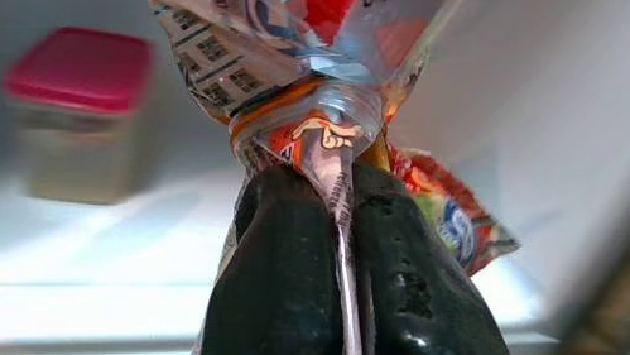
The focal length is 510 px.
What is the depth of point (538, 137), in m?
0.274
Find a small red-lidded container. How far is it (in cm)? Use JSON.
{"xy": [77, 89], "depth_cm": 24.0}
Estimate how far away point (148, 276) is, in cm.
23.9
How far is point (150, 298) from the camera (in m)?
0.230
